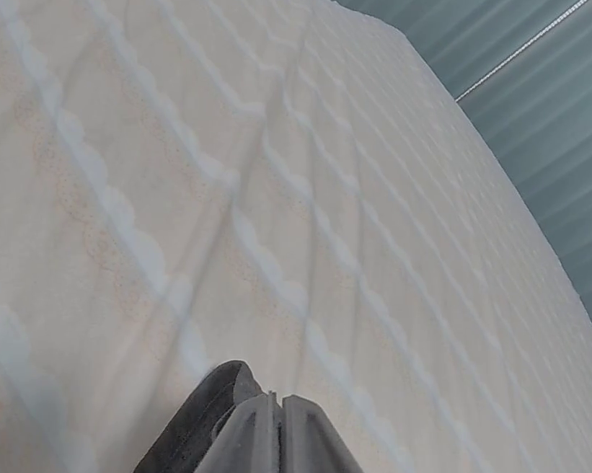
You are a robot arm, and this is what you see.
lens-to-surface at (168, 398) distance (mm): 153
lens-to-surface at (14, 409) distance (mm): 110
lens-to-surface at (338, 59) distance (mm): 519
